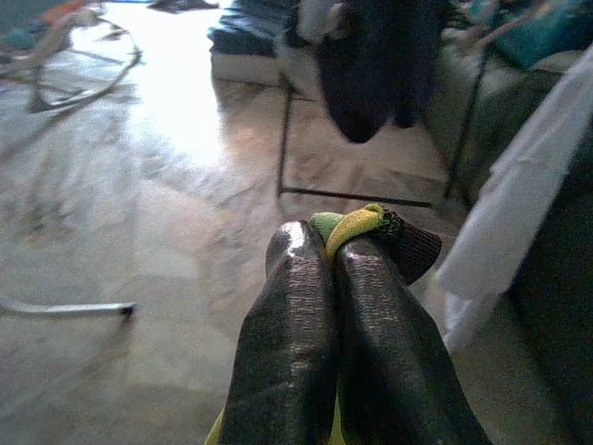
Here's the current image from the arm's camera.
**Work out how far the surface at (267, 205) is from the surface at (231, 203). (Unit: millimeters) Roughly is fine. Just the number.**
111

**Work out how far the surface at (495, 268) is from the surface at (248, 208). (Unit: millimeters) Roughly is fine. Just the number.**
723

**Work out how far the surface at (23, 258) is from the surface at (399, 225). (Unit: millimeters) Roughly is fine. Just the number.**
1091

**Checking: how far is the surface at (86, 297) from my camera right now? (Unit: millimeters) Roughly is fine. Just the number.**
872

**camera distance: the surface at (248, 208) less than the surface at (399, 225)? Yes or no?**
No.

**closest to cam between the surface at (495, 268) and the surface at (231, 203)?**
surface at (495, 268)

**the surface at (267, 205) vs the surface at (23, 258), which is further away**
surface at (267, 205)

